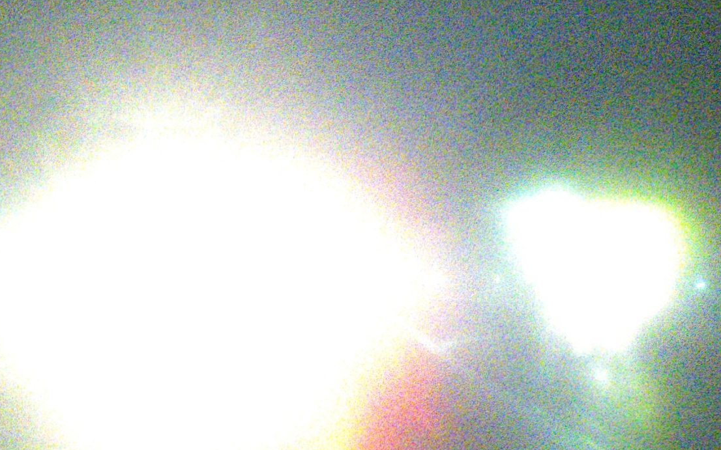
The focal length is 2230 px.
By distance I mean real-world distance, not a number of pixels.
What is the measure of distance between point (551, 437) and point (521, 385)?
540cm

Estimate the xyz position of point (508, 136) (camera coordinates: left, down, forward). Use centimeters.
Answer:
(-440, -261, 6655)

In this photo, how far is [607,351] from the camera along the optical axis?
52.7 m

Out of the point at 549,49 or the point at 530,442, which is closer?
the point at 530,442

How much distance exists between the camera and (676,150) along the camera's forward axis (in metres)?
57.6

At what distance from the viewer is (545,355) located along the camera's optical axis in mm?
52844

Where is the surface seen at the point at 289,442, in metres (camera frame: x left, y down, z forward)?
(0.78, 2.36, 24.36)

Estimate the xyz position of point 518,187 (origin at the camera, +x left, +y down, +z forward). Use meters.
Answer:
(-4.71, -1.10, 66.60)

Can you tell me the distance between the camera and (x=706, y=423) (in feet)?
188

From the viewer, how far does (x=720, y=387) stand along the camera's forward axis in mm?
52322

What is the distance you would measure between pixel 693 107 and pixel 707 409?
7.72m

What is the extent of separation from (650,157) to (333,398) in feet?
113

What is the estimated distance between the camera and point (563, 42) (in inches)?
2279

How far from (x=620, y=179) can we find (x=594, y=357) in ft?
22.2

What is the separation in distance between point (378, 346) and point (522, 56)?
34.0 meters

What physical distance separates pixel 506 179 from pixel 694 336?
15.0m

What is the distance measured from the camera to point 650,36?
57.6 m

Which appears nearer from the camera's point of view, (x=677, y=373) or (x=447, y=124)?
(x=677, y=373)

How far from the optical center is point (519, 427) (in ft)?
190

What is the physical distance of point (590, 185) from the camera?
57.9m

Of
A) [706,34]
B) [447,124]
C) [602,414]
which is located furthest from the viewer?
[447,124]

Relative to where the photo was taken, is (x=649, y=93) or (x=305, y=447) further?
(x=649, y=93)

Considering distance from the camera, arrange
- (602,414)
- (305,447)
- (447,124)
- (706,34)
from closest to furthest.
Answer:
(305,447) → (602,414) → (706,34) → (447,124)
